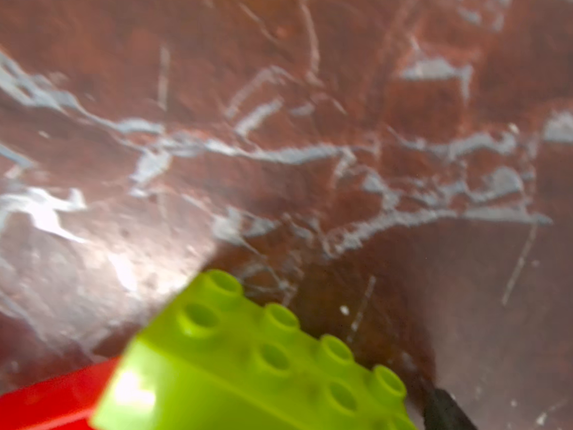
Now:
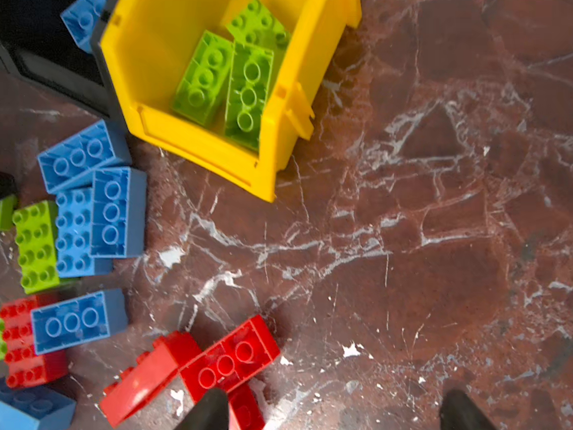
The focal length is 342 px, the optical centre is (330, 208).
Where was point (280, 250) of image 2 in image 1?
[213, 155]
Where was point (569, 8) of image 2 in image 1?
out of view
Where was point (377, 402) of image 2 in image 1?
out of view
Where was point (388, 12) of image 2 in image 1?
out of view
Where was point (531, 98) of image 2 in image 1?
out of view
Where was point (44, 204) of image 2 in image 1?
out of view
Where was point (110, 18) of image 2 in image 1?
out of view
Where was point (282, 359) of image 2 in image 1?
hidden
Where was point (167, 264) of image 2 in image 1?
out of view
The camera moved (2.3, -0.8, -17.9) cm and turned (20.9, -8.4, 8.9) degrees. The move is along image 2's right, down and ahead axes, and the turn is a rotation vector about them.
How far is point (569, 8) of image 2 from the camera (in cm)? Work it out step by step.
Match in image 1: out of view, so can't triangulate
Estimated depth ≈ 24.6 cm
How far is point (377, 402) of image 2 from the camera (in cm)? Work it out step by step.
Match in image 1: out of view, so can't triangulate
Estimated depth ≈ 24.2 cm
